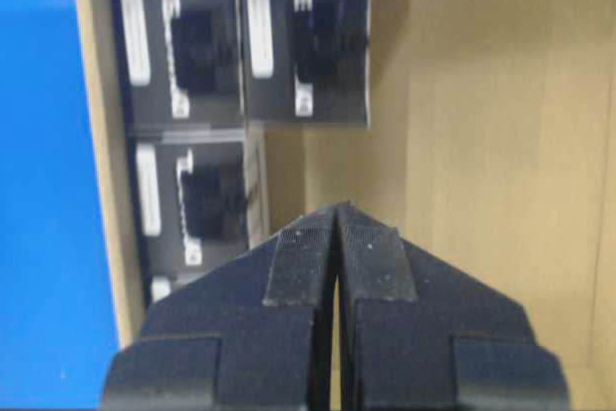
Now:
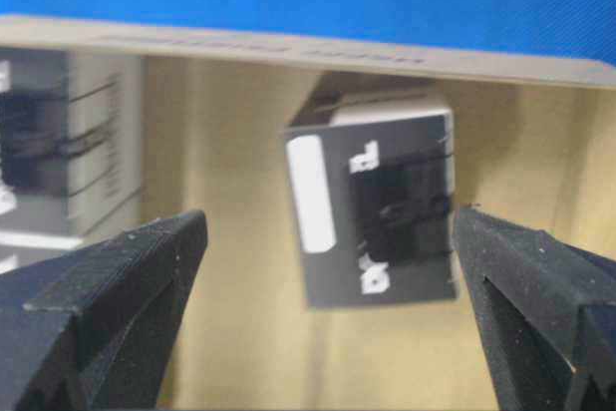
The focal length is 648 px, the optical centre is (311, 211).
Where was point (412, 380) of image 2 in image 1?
[506, 245]
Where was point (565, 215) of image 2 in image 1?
out of view
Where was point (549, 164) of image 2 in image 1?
[602, 39]
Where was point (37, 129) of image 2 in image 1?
[209, 42]
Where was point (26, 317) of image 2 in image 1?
on the gripper
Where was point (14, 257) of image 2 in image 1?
[193, 154]
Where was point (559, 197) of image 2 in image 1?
[613, 66]
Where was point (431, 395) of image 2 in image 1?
[523, 257]
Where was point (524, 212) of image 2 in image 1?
[586, 84]
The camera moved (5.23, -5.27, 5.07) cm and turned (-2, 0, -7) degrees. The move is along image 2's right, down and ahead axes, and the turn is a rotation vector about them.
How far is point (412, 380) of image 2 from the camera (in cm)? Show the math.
Match in image 1: (506, 245)
Lens distortion: small
Corrected for the turn = (506, 245) rotated by (2, 0, 7) degrees = (501, 246)
Shift in y = 246 - 380 = -134 px
Pixels from centre = 246 - 211 = 35 px
Depth = (focal length * move down - pixels from centre * move ahead) / shift = (648 * (-5.27) - 35 * 5.07) / (-134) = (-3414.96 - 177.45) / (-134) = -3592.41 / (-134) = 26.8 cm
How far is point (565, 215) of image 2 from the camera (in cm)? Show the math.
Match in image 1: out of view, so can't triangulate
Estimated depth ≈ 23.2 cm
